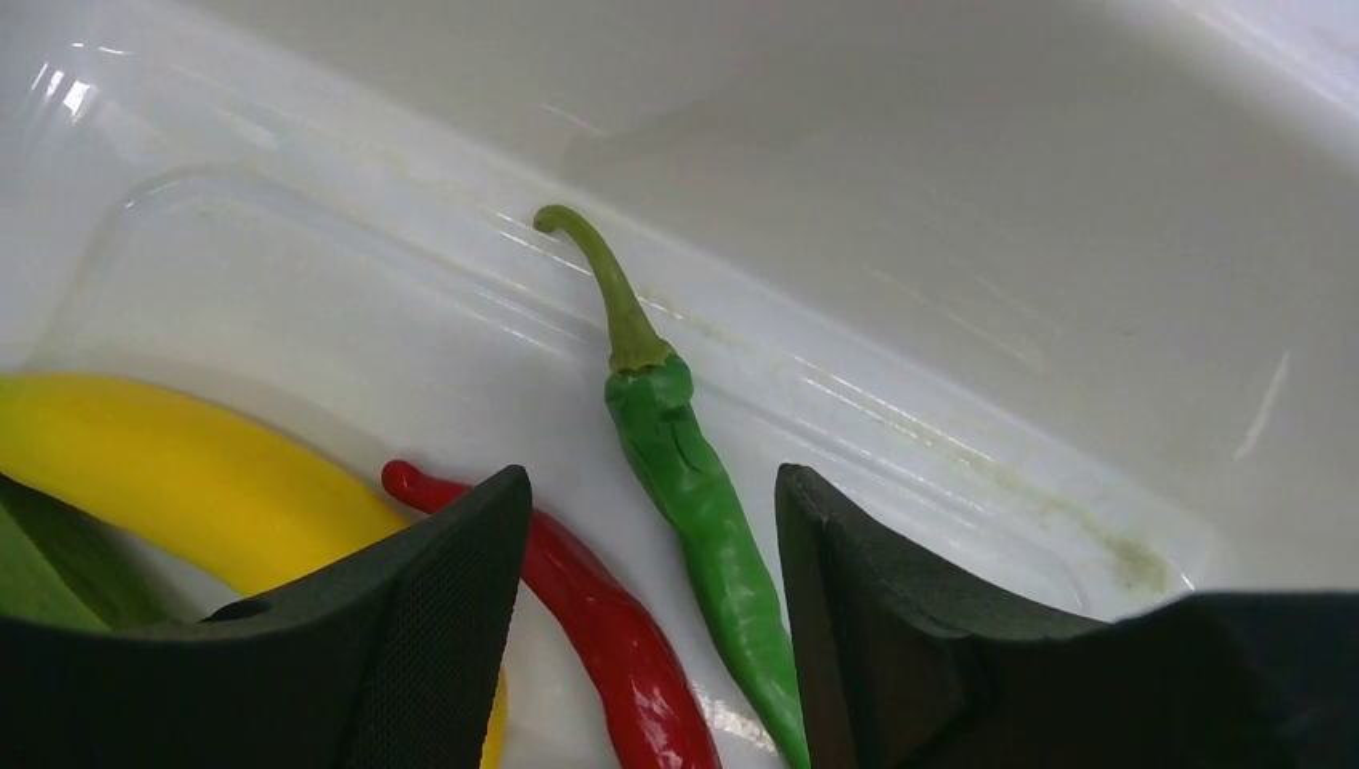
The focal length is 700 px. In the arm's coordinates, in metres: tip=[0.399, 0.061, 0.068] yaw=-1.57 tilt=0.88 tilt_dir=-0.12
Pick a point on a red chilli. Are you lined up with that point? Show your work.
Red chilli: pixel (657, 728)
Spot straight below the gripper: (637, 462)
Gap right in the image ≈ 0.005 m
Gap up in the image ≈ -0.069 m
Image right, in the arm's axes = (cos(yaw), sin(yaw)) = (cos(-1.57), sin(-1.57)) = (0.001, -1.000)
Image up, in the arm's axes = (-sin(yaw), cos(yaw)) = (1.000, 0.001)
Move = gap right * image right + gap up * image up = 0.005 * (0.001, -1.000) + (-0.069) * (1.000, 0.001) = (-0.069, -0.005) m
New position = tip + move = (0.399, 0.061) + (-0.069, -0.005) = (0.330, 0.056) m
Distance to move = sqrt((-0.069)^2 + (-0.005)^2) = 0.069 m
Lined up (within 0.02 m)? 0.069 >= 0.02, so no
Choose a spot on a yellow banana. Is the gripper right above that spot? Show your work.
Yellow banana: pixel (138, 452)
Spot straight below the gripper: (637, 462)
Gap right in the image ≈ -0.112 m
Gap up in the image ≈ 0.005 m
Image right, in the arm's axes = (cos(yaw), sin(yaw)) = (cos(-1.57), sin(-1.57)) = (0.001, -1.000)
Image up, in the arm's axes = (-sin(yaw), cos(yaw)) = (1.000, 0.001)
Move = gap right * image right + gap up * image up = -0.112 * (0.001, -1.000) + 0.005 * (1.000, 0.001) = (0.005, 0.112) m
New position = tip + move = (0.399, 0.061) + (0.005, 0.112) = (0.404, 0.173) m
Distance to move = sqrt(0.005^2 + 0.112^2) = 0.112 m
Lined up (within 0.02 m)? 0.112 >= 0.02, so no
